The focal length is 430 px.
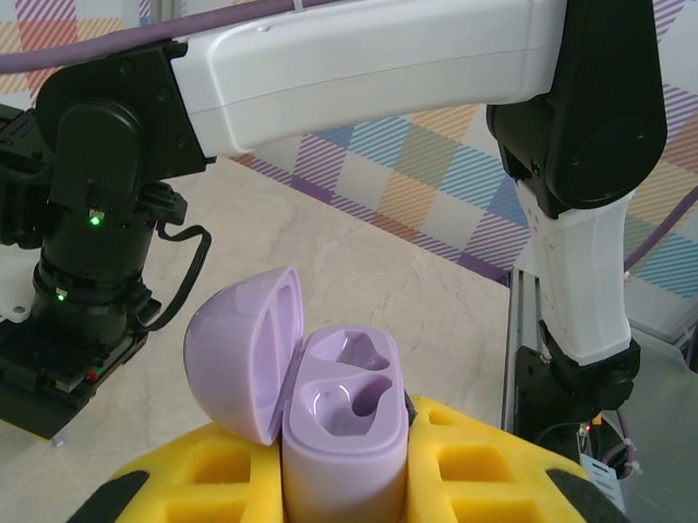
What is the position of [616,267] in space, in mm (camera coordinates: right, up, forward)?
(207, -3, 321)

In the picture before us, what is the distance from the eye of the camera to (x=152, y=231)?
0.26 metres

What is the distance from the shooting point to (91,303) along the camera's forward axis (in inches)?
10.03

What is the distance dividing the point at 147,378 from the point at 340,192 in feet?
1.68

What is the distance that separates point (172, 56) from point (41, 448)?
0.31 meters

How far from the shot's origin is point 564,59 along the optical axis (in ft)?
0.66

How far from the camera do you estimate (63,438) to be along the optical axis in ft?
1.09

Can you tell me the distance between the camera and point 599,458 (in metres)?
0.48

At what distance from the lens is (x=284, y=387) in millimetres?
78

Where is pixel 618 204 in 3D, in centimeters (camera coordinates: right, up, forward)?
(17.8, 3.8, 27.4)

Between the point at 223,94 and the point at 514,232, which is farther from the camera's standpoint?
the point at 514,232

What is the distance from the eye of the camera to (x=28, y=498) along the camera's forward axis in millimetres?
296

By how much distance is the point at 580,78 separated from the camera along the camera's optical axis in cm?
20.1

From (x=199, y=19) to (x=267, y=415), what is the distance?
20.2 cm

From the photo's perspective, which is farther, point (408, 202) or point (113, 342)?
point (408, 202)

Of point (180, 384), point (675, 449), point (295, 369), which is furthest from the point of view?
point (675, 449)

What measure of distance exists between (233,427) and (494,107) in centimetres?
27.3

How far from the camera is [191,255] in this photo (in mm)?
540

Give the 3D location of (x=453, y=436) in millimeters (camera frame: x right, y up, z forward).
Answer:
(19, -30, 73)

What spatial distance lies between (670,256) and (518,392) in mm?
379

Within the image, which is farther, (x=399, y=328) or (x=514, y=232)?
(x=514, y=232)

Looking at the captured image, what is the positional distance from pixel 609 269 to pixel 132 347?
1.165 ft

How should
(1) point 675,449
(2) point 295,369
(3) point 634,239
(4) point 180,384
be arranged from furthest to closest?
1. (3) point 634,239
2. (1) point 675,449
3. (4) point 180,384
4. (2) point 295,369
